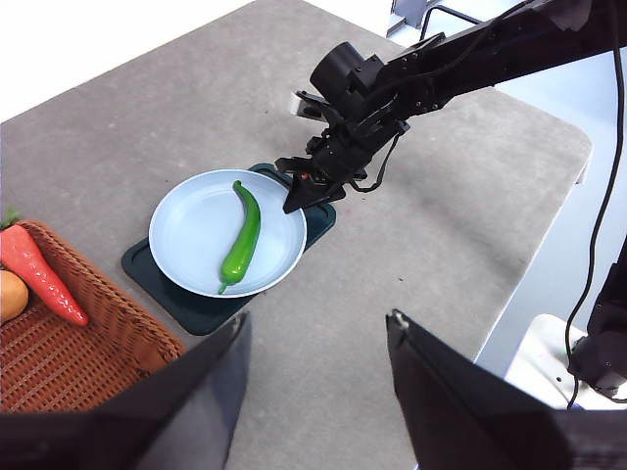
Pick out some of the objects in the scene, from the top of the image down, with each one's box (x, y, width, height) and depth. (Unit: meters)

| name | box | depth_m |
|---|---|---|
| dark green tray | [121, 164, 215, 172] | 0.533 |
| light blue plate | [149, 169, 158, 129] | 0.621 |
| green chili pepper | [218, 180, 43, 114] | 0.557 |
| brown woven basket | [0, 220, 183, 192] | 0.478 |
| red carrot | [0, 225, 88, 101] | 0.489 |
| orange round fruit | [0, 270, 28, 54] | 0.480 |

